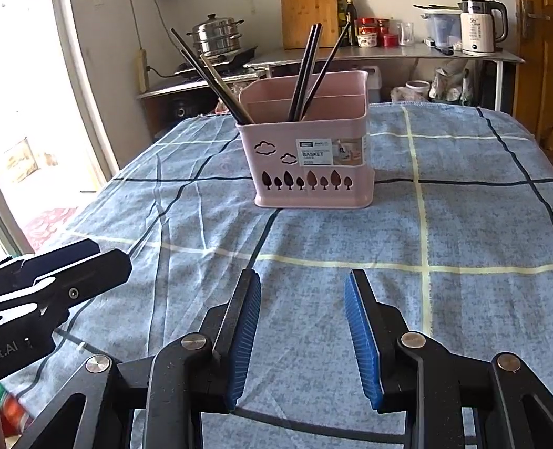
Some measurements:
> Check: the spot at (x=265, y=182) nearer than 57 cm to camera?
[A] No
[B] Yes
[B] Yes
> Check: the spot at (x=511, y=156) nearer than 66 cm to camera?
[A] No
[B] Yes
[B] Yes
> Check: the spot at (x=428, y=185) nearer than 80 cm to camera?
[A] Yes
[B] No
[A] Yes
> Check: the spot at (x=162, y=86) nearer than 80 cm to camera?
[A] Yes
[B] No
[B] No
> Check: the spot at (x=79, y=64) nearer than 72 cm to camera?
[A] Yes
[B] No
[B] No
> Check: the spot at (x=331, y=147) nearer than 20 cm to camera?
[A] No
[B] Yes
[A] No
